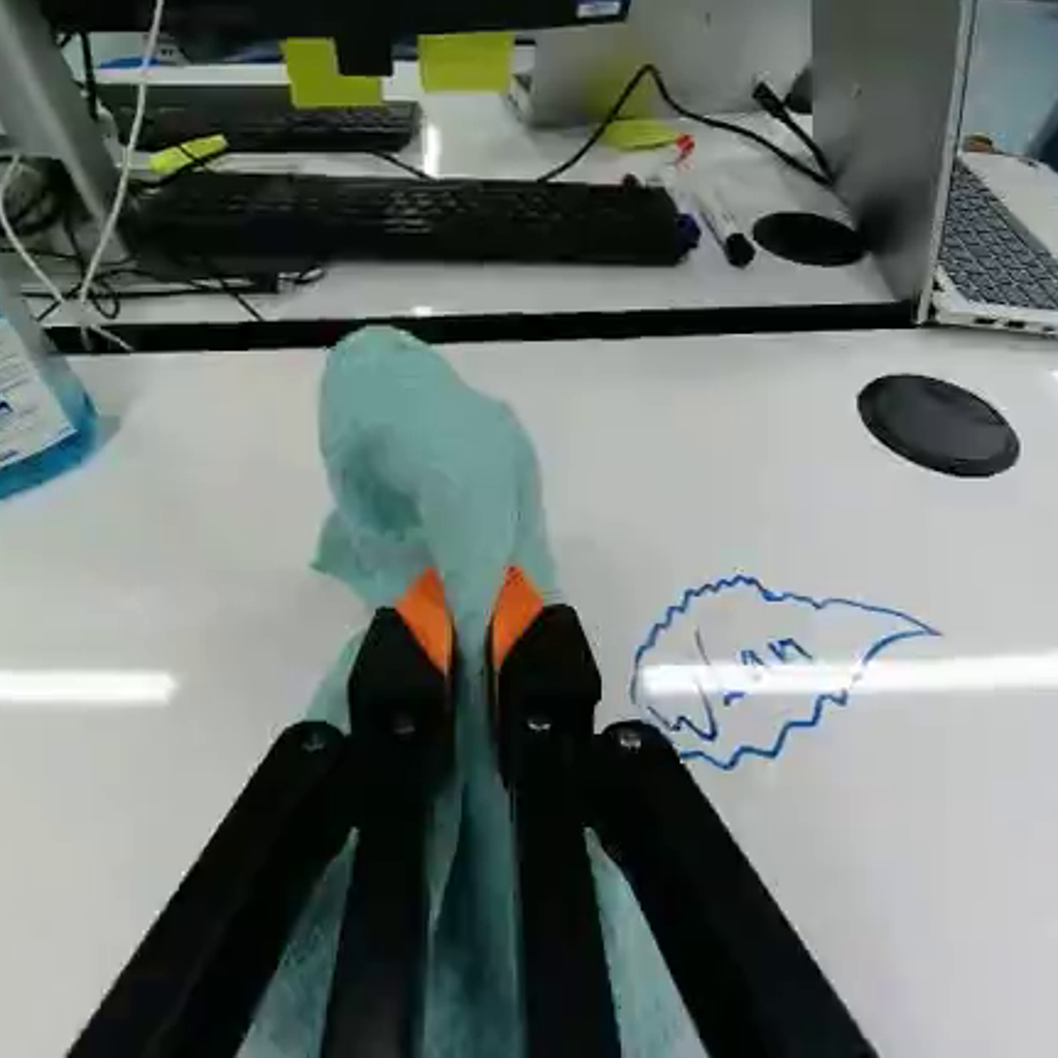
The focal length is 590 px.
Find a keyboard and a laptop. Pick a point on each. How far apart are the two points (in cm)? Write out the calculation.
Keyboard: at (310, 217), depth ≈ 45.4 cm
Laptop: at (992, 241), depth ≈ 46.8 cm
Difference in the image plane ≈ 54.9 cm
Depth difference = 46.8 - 45.4 = 1.4 cm
Straight-line distance = sqrt(difference in the image plane^2 + depth difference^2) = sqrt(54.9^2 + 1.4^2) = 54.9 cm
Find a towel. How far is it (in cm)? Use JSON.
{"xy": [430, 462], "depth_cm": 15.1}
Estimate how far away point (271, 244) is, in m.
0.46
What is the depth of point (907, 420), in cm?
36.1
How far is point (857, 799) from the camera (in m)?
0.23
